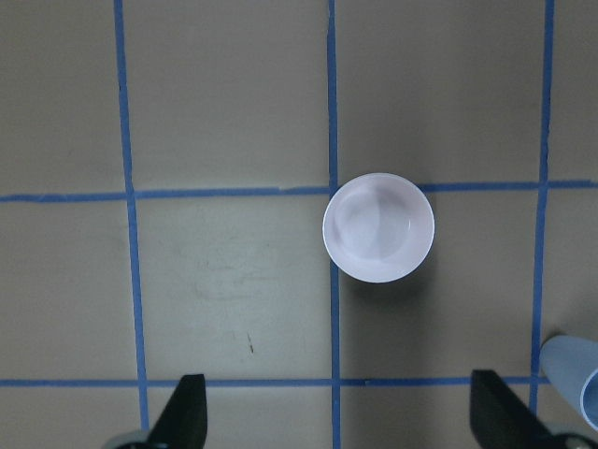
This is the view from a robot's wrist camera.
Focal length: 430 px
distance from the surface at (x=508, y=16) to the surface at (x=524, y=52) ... 4.3 centimetres
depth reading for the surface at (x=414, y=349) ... 51.9 centimetres
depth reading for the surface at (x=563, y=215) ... 49.7 centimetres
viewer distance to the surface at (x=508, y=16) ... 47.5 centimetres
